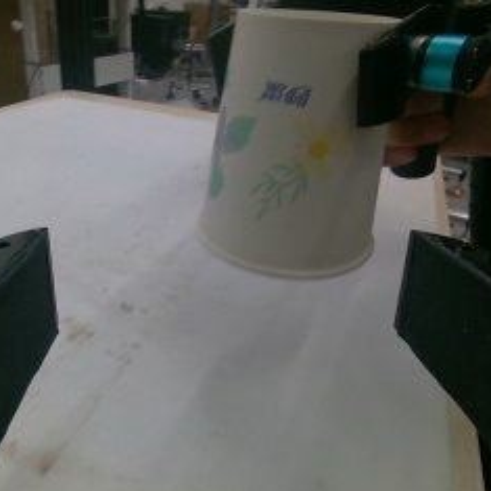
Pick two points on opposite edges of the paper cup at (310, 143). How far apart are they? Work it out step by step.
Real size: about 5.5 cm
Edges: (218, 133), (384, 152)
Size in pixels = sqrt((384 - 218)^2 + (152 - 133)^2) = 167 px
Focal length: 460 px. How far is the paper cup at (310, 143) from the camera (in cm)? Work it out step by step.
Distance from the camera = focal length * real size / size in pixels = 460 * 5.5 / 167 = 15.1 cm
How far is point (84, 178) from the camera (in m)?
0.41
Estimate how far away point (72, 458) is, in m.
0.17
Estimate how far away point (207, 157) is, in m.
0.47
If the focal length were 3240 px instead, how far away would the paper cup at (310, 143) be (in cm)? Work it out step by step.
Distance from the camera = focal length * real size / size in pixels = 3240 * 5.5 / 167 = 106.7 cm
